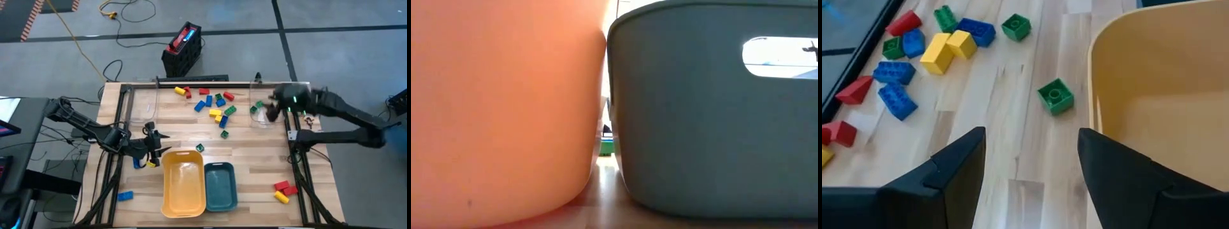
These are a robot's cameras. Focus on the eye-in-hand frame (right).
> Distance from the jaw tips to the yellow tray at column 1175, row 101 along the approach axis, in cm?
15 cm.
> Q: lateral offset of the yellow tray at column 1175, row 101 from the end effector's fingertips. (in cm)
16 cm right.
